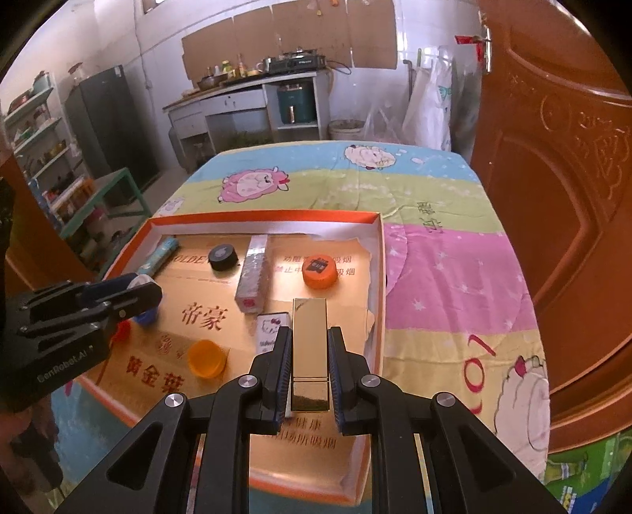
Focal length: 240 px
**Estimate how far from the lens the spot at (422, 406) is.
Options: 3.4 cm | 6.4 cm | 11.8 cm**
6.4 cm

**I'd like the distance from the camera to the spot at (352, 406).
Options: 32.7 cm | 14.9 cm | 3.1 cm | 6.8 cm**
6.8 cm

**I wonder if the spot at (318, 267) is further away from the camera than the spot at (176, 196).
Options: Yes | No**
No

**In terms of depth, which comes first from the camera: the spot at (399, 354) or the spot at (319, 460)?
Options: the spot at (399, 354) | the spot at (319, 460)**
the spot at (319, 460)

